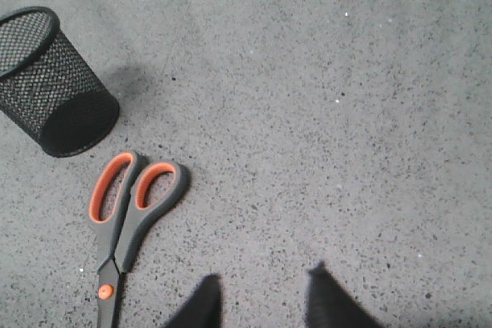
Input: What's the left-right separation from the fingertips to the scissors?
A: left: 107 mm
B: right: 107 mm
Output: A
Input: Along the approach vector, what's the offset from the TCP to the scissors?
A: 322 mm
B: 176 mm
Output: B
